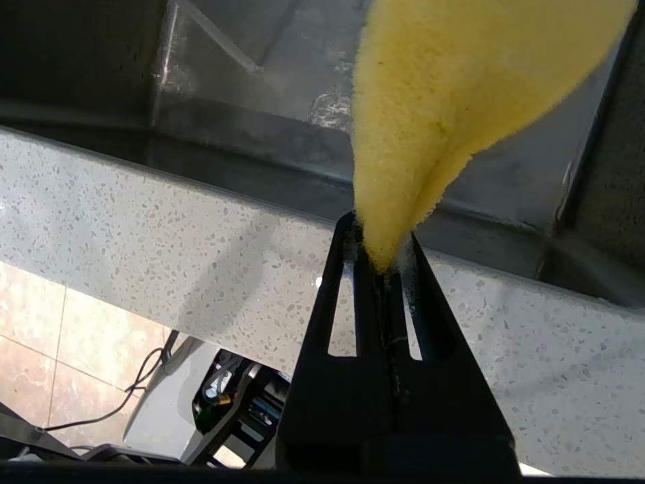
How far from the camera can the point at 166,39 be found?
1.663ft

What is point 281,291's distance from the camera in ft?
0.91

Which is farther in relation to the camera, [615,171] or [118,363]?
[118,363]

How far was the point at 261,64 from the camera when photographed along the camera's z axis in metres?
0.49

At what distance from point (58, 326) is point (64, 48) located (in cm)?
143.9

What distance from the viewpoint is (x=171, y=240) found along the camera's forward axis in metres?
0.30

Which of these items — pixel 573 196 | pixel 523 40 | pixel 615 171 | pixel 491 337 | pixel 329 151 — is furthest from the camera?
pixel 329 151

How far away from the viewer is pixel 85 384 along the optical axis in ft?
5.10

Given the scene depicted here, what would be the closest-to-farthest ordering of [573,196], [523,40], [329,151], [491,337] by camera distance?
[523,40] → [491,337] → [573,196] → [329,151]

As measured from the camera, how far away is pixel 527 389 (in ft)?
0.79

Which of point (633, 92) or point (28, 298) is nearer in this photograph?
point (633, 92)

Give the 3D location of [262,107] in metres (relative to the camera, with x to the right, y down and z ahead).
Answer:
(-0.068, -0.152, 0.498)

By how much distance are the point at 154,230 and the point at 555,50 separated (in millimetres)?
266

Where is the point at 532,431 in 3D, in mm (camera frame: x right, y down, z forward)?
(119, 107, 242)

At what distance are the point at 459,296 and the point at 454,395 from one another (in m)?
0.18

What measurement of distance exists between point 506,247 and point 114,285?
31.6cm

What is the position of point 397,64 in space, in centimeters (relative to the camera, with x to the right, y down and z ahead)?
(1.6, -3.8, 9.3)

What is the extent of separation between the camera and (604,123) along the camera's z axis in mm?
385

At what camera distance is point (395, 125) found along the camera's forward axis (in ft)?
0.31

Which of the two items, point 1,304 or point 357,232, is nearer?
point 357,232

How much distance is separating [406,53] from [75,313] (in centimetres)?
171.5

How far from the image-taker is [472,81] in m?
0.09

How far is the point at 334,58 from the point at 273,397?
32.38 inches
